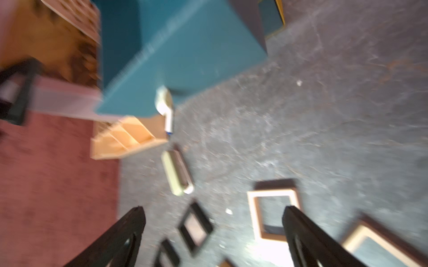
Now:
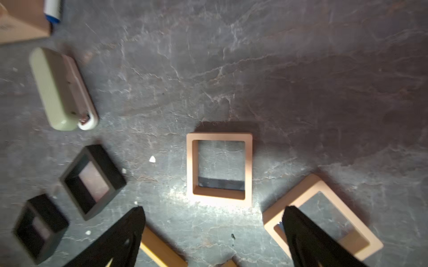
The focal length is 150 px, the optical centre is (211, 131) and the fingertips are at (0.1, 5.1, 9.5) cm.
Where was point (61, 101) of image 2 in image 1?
[176, 178]
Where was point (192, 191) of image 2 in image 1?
[260, 236]
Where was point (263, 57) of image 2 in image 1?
[291, 132]
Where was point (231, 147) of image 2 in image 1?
[283, 200]
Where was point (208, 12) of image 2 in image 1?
[248, 112]
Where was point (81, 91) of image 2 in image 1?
[183, 169]
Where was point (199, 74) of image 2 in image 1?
[250, 149]
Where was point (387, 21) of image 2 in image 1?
[380, 91]
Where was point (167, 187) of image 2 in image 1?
[242, 233]
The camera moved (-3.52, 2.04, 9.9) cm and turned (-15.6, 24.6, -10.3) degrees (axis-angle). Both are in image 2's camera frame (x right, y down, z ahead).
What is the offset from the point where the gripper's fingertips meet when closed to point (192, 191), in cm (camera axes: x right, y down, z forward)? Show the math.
Match in image 1: (260, 236)
Lens distortion: small
With the camera's turn undone = (260, 236) rotated by (15.6, -24.6, 10.3) degrees = (179, 183)
Disparity in x = 179 - 192 = -13 px
Pixels from centre = 179 - 211 = -32 px
Depth = (focal length · move right - pixels from centre · move ahead) / disparity = (150 · (-3.52) - (-32) · 9.9) / (-13) = (-528 - (-316.8)) / (-13) = -211.2 / (-13) = 16.2 cm
Right of the camera ≈ -2.0 cm
Down from the camera ≈ 6.1 cm
Offset = (right, down, depth) - fingertips = (-2.0, 6.1, 16.2) - (0.1, 5.1, 9.5) = (-2.1, 1.0, 6.7) cm
Between the fingers? no
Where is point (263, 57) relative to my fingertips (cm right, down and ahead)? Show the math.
Match in image 1: (291, 132)
Lens distortion: small, but non-square pixels can throw off triangulation
Depth ≈ 16.1 cm
Right of the camera ≈ 5.6 cm
Down from the camera ≈ -7.4 cm
Offset = (right, down, depth) - fingertips = (5.6, -7.4, 16.1) - (0.1, 5.1, 9.5) = (5.5, -12.5, 6.6) cm
Between the fingers? no
